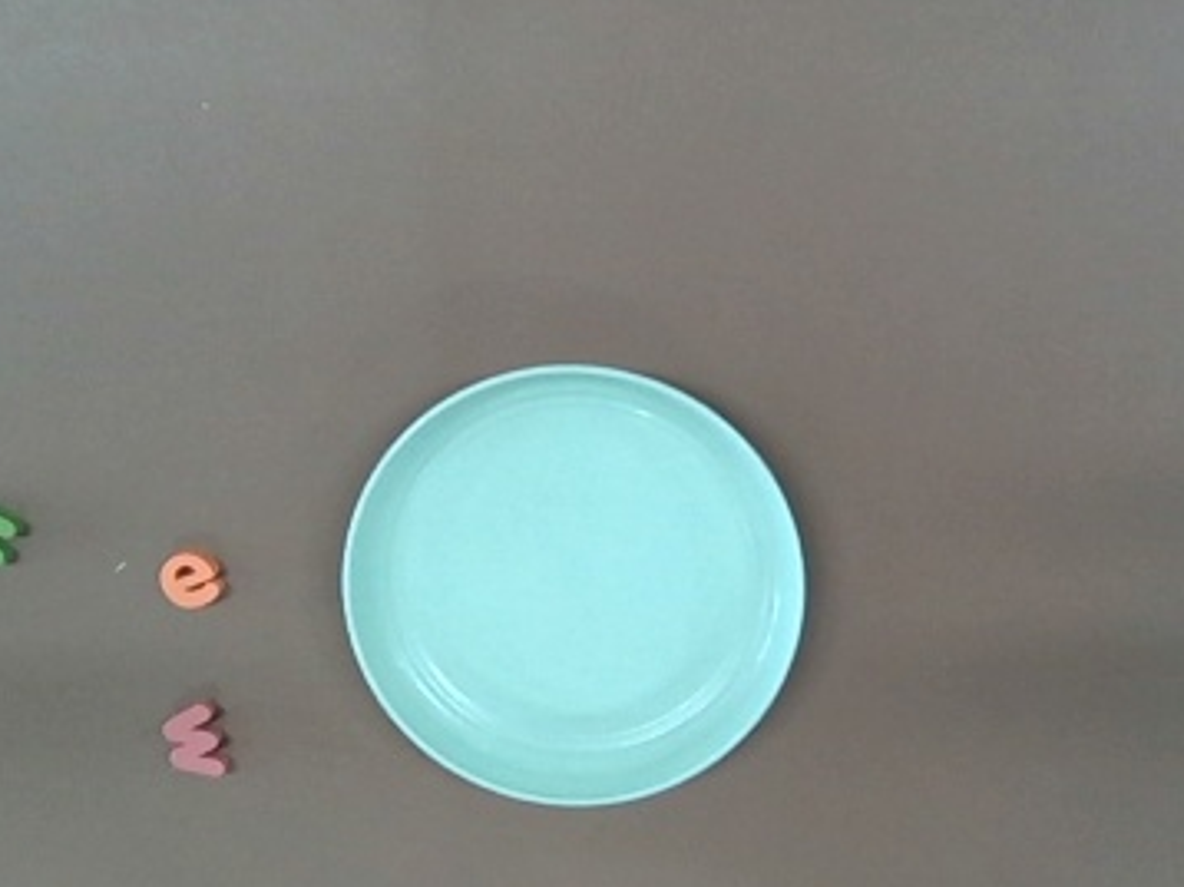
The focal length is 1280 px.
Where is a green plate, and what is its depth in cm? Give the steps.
Position in the image: (573, 587)
Endpoints: (342, 585), (805, 585)
Span in the image = 805 - 342 = 463 px
Real span ≈ 19.9 cm
Depth = focal length × real span / span in the image = 1280 × 19.9 / 463 = 55.0 cm
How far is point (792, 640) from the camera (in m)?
0.553
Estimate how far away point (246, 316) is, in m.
0.551
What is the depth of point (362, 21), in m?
0.522
